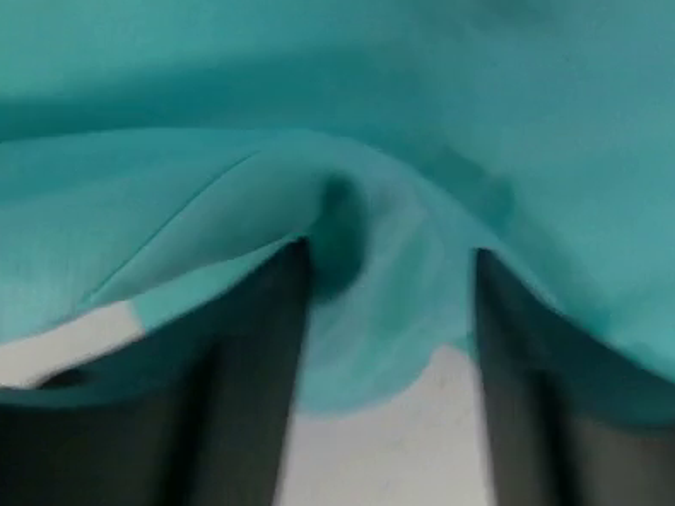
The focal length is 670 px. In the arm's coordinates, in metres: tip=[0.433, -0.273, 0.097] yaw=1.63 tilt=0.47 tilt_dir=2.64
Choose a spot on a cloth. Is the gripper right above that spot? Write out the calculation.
Cloth: pixel (614, 28)
Spot straight below the gripper: (337, 130)
Offset right in the picture ≈ 0.093 m
Offset up in the picture ≈ 0.029 m
Picture right, in the arm's axes = (cos(yaw), sin(yaw)) = (cos(1.63), sin(1.63)) = (-0.059, 0.998)
Picture up, in the arm's axes = (-sin(yaw), cos(yaw)) = (-0.998, -0.059)
Move = offset right × picture right + offset up × picture up = 0.093 × (-0.059, 0.998) + 0.029 × (-0.998, -0.059) = (-0.034, 0.091) m
Target = tip + move = (0.433, -0.273) + (-0.034, 0.091) = (0.399, -0.182) m
Length of the move = √((-0.034)² + 0.091²) = 0.097 m
Lined up (within 0.02 m)? 0.097 ≥ 0.02, so no
